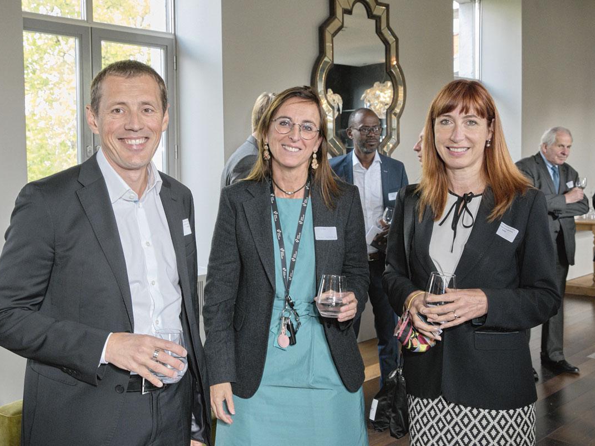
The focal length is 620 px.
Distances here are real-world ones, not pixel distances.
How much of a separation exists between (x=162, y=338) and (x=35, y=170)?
3.09 meters

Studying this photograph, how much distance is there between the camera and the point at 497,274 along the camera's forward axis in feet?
6.41

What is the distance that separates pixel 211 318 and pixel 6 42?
239cm

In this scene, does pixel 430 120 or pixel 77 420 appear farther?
pixel 430 120

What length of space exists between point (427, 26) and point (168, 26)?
9.53 ft

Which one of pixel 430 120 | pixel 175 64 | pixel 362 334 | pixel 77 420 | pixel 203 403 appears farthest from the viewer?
pixel 362 334

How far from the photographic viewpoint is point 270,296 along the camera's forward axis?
1.99 m

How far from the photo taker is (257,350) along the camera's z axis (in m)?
1.97

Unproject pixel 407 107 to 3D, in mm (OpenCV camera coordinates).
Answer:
(1093, -1146, 6195)

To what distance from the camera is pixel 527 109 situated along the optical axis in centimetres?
817

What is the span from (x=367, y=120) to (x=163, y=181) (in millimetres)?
2708

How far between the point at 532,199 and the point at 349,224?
59 centimetres

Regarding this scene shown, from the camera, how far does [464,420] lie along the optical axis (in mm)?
1935

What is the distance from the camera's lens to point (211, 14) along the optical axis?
4552 mm

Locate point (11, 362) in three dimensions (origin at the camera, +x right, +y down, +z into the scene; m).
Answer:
(-1.65, 0.81, 3.62)

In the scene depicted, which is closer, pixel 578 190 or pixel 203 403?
pixel 203 403

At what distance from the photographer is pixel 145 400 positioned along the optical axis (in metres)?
1.56

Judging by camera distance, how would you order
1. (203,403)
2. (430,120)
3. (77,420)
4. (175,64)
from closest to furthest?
(77,420) < (203,403) < (430,120) < (175,64)

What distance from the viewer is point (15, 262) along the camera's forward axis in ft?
4.64

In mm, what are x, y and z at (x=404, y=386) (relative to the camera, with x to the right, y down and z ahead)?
(362, 551, 2103)

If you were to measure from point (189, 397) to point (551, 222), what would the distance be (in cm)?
393

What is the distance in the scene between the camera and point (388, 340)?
425 cm
